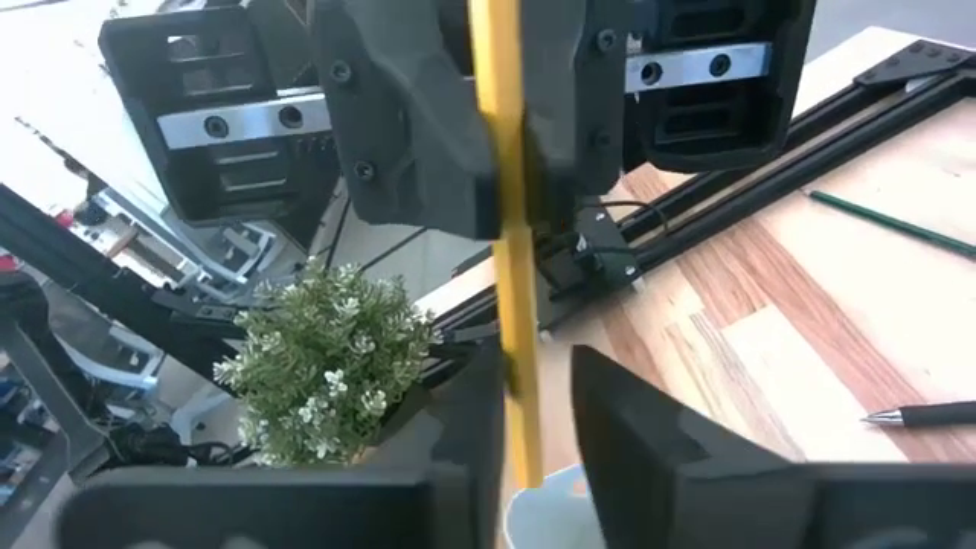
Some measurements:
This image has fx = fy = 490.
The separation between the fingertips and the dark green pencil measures 38.1 centimeters.
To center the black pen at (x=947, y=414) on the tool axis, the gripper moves 24.3 centimeters to the right and 11.1 centimeters down.
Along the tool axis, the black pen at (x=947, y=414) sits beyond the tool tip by 13.2 centimeters.
